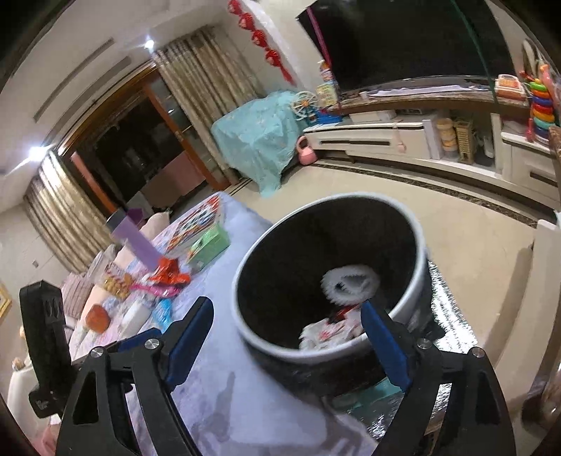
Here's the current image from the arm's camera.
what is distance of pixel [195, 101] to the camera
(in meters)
1.991 m
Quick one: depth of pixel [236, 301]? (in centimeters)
21.0 cm
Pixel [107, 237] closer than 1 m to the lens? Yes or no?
No
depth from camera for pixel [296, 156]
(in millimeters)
1853 mm
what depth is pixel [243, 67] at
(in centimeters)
205.3 cm
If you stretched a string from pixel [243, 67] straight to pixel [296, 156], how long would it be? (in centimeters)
157.6 cm
